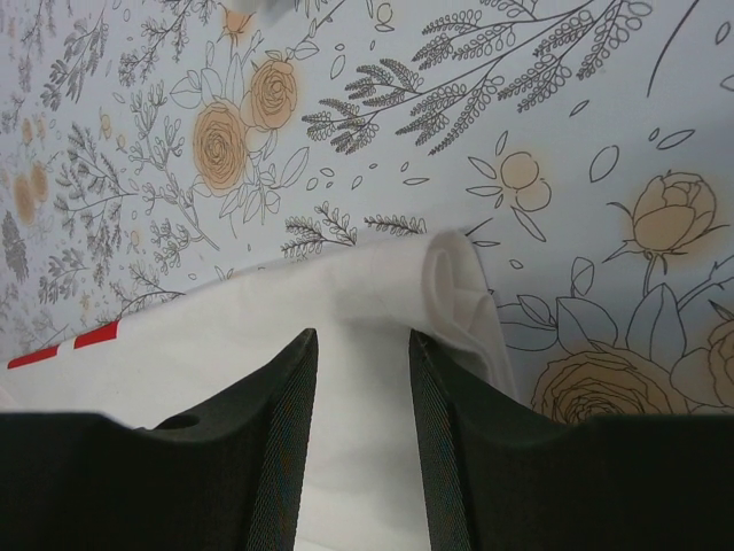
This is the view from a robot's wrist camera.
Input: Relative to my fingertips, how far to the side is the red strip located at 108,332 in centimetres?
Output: 16.9 cm left.
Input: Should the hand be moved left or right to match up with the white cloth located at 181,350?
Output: Left.
